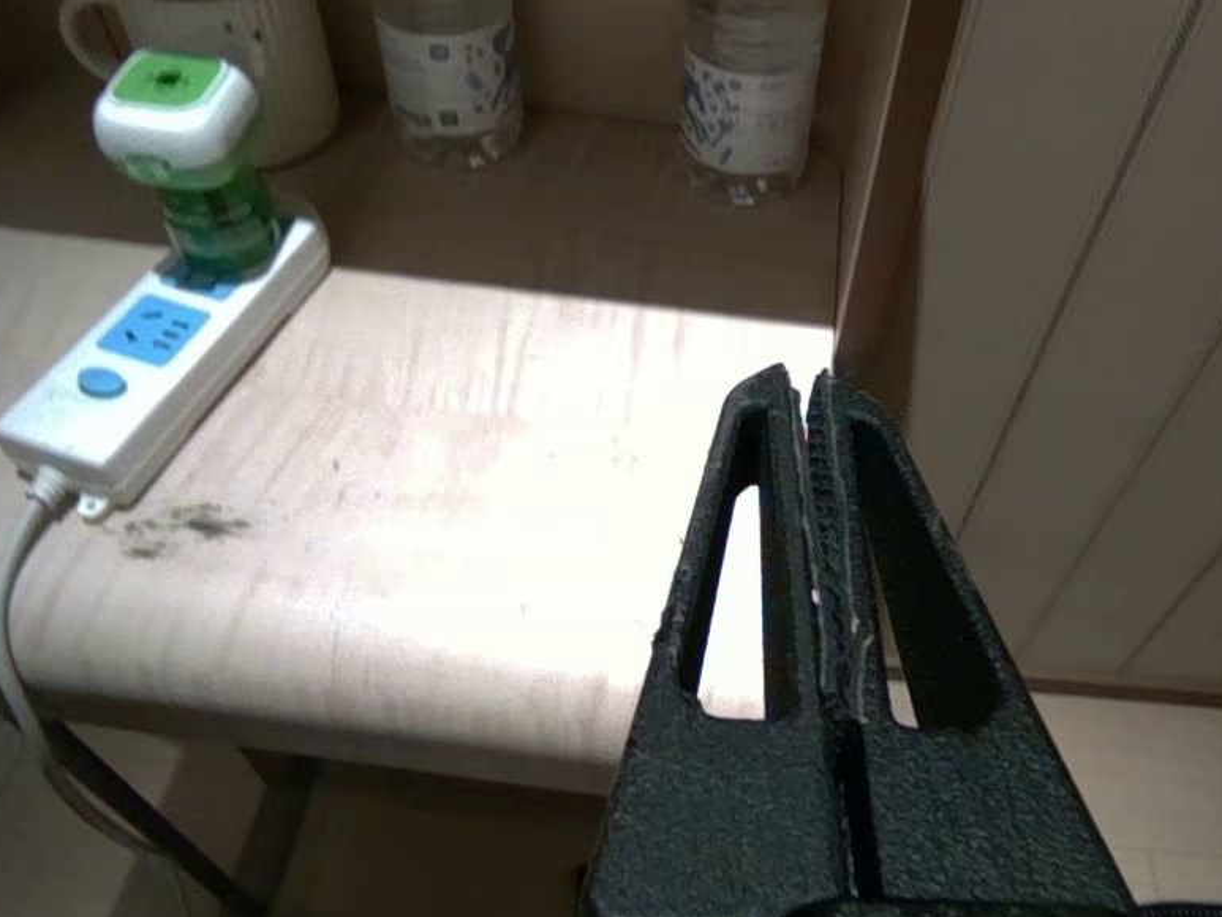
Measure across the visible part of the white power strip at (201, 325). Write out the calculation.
Physical size ≈ 16.7 cm
Edge pixels: (57, 470), (308, 218)
Size in pixels = √((308 - 57)² + (470 - 218)²) = 356 px
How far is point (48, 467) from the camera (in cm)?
41.8
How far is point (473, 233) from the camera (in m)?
0.557
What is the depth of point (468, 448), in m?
0.462
